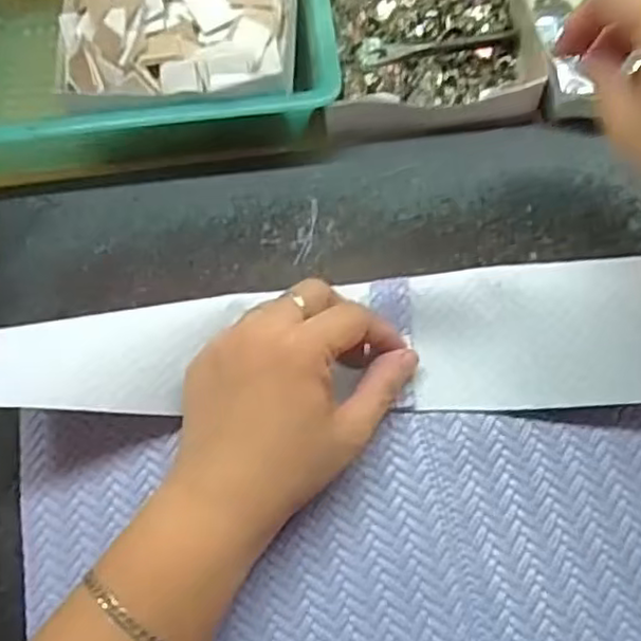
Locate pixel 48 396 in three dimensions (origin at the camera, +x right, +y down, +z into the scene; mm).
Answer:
(-123, 34, 314)

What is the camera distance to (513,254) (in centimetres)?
38.0

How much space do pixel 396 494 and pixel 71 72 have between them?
29.2cm

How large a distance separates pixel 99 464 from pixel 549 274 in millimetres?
243

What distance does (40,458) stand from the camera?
34.5 centimetres

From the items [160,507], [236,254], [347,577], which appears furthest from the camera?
[236,254]

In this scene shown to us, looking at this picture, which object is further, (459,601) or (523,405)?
(523,405)

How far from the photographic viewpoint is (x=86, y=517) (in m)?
0.333

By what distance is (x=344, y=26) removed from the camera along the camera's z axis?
1.471ft

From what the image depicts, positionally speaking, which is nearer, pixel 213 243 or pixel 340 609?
pixel 340 609

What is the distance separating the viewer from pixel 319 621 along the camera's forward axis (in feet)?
1.028

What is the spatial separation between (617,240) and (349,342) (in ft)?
0.561

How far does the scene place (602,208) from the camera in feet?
1.269

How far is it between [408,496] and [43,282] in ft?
0.745

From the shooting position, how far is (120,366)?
0.332 meters

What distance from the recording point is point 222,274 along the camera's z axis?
1.253 feet

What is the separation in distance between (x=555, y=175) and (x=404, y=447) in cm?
18.0

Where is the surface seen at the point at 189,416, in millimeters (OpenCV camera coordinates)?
(-59, 43, 315)

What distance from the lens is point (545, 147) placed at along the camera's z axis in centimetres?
40.4

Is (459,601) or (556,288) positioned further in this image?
(556,288)

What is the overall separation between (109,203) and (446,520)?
252mm

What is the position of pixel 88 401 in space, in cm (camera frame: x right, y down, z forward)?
(-10.6, 3.7, 31.9)

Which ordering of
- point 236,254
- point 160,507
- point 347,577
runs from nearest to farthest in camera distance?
point 160,507
point 347,577
point 236,254
